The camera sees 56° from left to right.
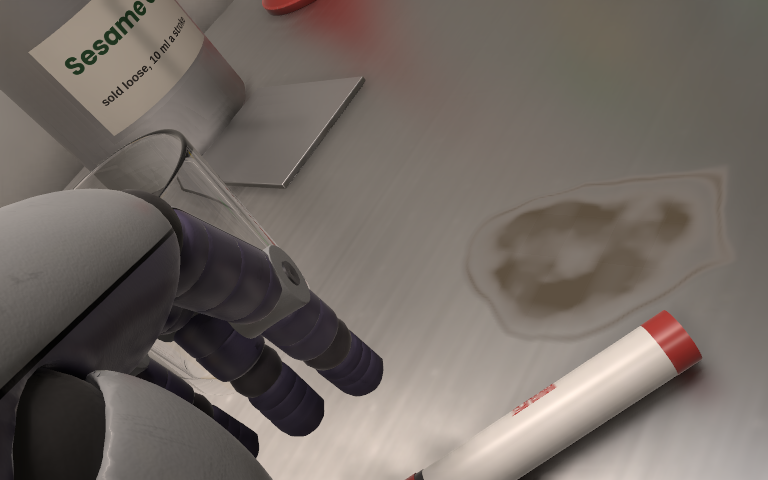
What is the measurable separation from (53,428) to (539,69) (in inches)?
12.44

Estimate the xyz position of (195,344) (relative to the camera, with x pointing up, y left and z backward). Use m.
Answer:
(-0.028, 0.050, -0.194)

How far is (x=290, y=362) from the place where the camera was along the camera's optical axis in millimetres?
309

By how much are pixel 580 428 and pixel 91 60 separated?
0.371m

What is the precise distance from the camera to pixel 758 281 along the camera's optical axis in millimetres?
217

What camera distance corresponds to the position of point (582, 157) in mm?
295

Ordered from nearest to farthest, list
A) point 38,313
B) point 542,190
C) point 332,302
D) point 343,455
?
point 38,313 → point 343,455 → point 542,190 → point 332,302

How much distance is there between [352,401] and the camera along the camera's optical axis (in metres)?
0.274

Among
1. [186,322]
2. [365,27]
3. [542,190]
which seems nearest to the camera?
[186,322]

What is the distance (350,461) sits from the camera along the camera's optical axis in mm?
256

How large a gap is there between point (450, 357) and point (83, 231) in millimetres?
179

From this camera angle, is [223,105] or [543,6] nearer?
[543,6]

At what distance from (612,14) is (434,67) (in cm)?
10.2

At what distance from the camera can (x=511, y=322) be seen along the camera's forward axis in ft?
0.846

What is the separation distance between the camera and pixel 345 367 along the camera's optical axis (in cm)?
20.0

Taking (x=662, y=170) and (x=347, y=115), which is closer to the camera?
(x=662, y=170)

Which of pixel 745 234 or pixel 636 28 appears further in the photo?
pixel 636 28

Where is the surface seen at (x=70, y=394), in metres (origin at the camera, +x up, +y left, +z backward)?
(-0.017, 0.034, -0.079)

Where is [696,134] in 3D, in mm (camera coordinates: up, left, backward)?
(39, -116, -269)

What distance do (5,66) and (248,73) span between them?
0.577 feet

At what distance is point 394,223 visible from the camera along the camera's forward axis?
334 mm

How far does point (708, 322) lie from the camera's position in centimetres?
21.7

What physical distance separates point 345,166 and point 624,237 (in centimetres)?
17.6
